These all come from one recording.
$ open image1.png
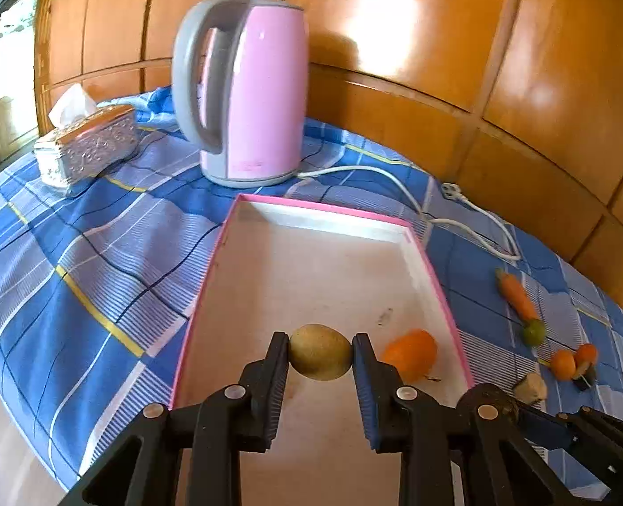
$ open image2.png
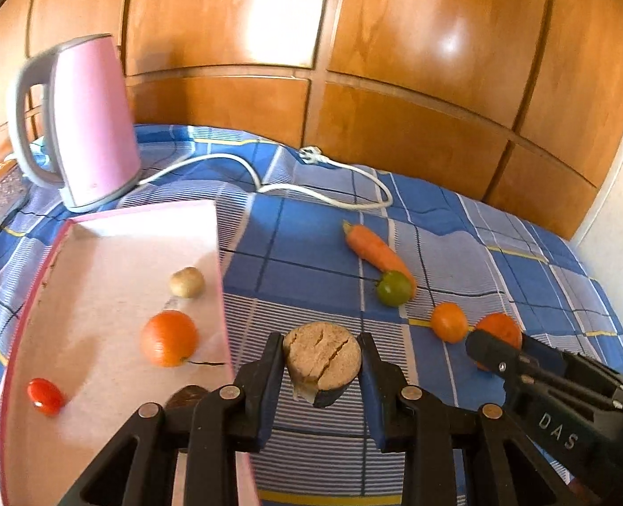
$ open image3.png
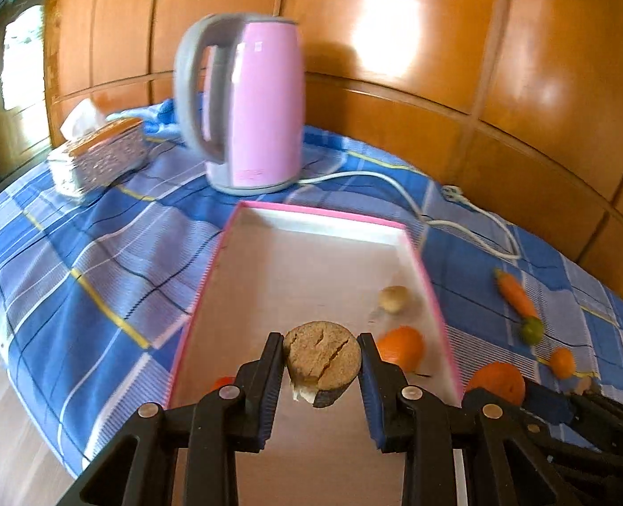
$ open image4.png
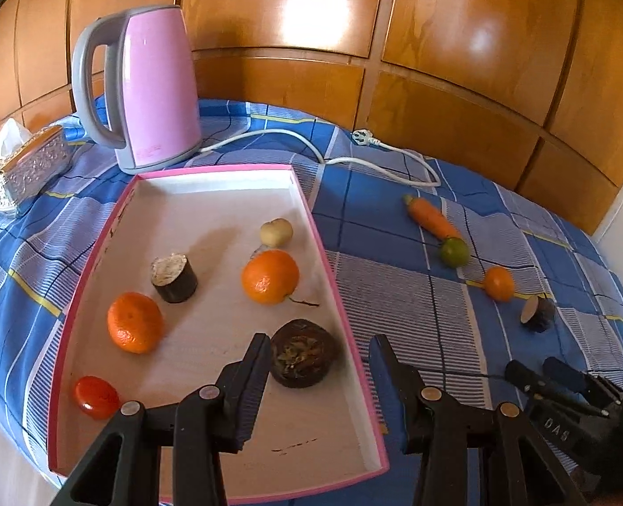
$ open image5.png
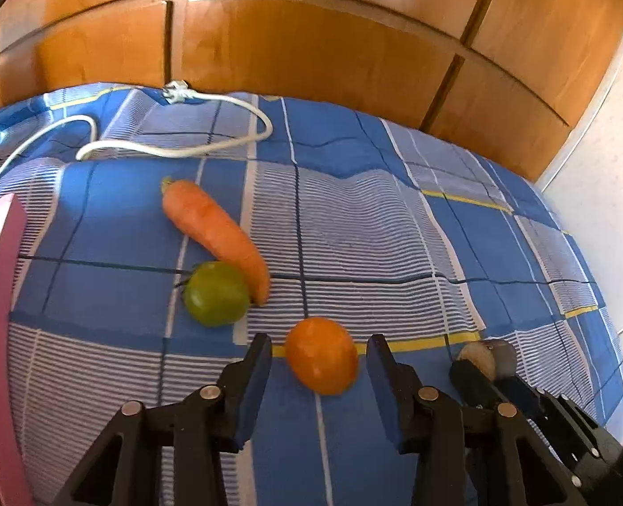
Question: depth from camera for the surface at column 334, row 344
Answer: About 11.7 cm.

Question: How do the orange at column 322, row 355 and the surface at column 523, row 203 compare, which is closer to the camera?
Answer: The orange at column 322, row 355.

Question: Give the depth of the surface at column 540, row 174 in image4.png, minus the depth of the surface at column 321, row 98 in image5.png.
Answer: 10.1 cm.

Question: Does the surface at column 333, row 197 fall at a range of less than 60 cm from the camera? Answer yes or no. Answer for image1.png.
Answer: Yes.

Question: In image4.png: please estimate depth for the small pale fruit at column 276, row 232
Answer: About 22.8 cm.

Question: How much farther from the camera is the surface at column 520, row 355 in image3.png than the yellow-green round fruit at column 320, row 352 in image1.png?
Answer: 11.2 cm.

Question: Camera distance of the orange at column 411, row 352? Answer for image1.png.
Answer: About 16.1 cm.

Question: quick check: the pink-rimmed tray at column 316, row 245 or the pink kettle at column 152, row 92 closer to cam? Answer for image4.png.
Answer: The pink-rimmed tray.

